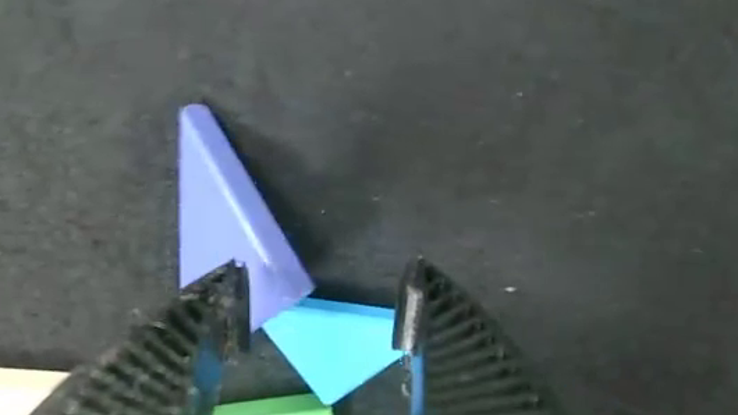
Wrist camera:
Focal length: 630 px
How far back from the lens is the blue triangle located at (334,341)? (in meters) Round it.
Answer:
0.15 m.
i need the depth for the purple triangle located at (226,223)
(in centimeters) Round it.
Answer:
14 cm.
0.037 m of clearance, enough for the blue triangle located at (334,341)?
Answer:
Yes.
